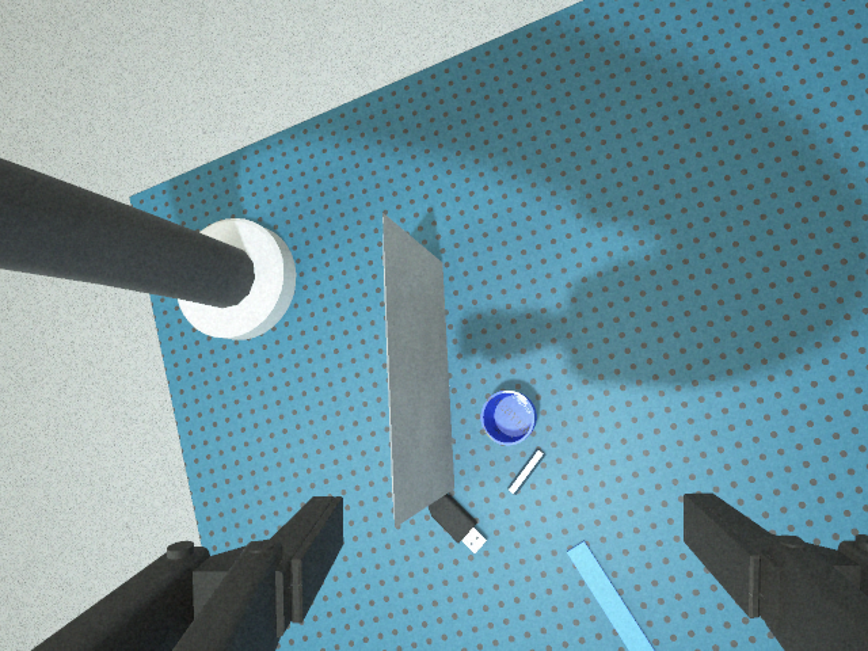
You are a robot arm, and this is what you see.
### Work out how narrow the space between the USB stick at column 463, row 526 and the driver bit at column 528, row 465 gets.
3.0 cm

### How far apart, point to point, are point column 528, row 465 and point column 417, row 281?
13.9 cm

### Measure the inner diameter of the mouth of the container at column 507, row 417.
3.0 cm

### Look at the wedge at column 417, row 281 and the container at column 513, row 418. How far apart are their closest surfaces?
2.8 cm

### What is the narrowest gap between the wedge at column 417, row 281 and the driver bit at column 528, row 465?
3.7 cm

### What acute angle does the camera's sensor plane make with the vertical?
72°

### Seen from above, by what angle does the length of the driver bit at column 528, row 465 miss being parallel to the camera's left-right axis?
52°

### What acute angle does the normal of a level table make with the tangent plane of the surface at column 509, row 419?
90°

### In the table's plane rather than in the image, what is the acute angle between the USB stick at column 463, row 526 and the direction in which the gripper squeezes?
43°

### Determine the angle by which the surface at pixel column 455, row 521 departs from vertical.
90°

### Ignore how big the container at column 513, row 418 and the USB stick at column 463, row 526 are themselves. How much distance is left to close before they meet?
5.3 cm

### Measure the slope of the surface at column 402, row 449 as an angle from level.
90°

